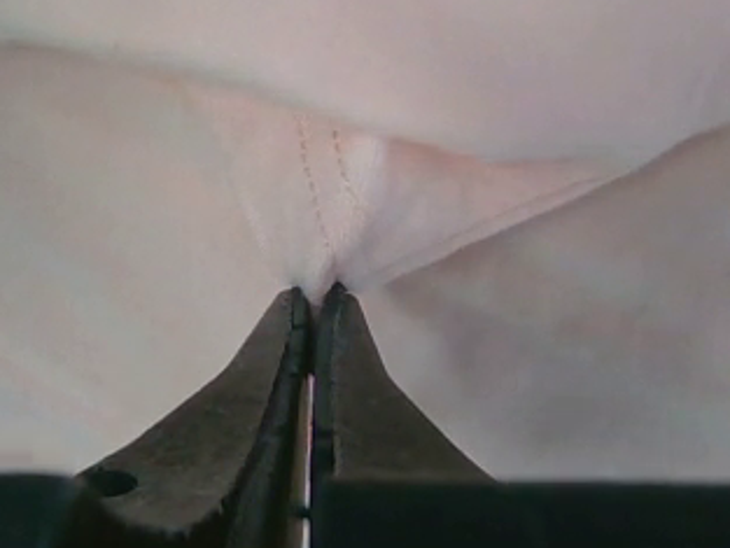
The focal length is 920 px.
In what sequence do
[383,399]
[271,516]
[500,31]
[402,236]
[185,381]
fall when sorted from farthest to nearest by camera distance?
[185,381] → [402,236] → [500,31] → [383,399] → [271,516]

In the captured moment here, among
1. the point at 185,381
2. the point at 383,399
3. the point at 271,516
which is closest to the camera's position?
the point at 271,516

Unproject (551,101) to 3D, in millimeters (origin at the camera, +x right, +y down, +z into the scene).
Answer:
(31, -28, 149)

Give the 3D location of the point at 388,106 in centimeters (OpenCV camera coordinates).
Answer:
(0.4, -2.9, 15.6)

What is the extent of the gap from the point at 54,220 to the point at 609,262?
110mm

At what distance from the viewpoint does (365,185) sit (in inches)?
6.48

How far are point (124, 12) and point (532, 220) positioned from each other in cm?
8.1

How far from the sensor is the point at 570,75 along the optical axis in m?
0.147

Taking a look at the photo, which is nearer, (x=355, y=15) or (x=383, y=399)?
(x=383, y=399)

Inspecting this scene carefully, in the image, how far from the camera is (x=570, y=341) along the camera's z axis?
0.176 metres

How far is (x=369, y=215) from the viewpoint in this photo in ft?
0.547

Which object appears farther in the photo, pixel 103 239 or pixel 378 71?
pixel 103 239

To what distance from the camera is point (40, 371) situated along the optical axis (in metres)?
0.204

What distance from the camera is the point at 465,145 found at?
15.7 cm

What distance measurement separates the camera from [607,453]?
0.602 ft

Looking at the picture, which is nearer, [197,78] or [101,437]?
[197,78]

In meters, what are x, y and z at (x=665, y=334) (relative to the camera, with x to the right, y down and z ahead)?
(0.055, 0.011, 0.171)

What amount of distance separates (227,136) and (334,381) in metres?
0.080

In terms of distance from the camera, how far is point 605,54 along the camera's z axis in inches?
5.68

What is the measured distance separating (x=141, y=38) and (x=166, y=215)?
38mm

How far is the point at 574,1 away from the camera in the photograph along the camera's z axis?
14.3 centimetres

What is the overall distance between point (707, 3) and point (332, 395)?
0.285 ft

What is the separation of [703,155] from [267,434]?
100mm
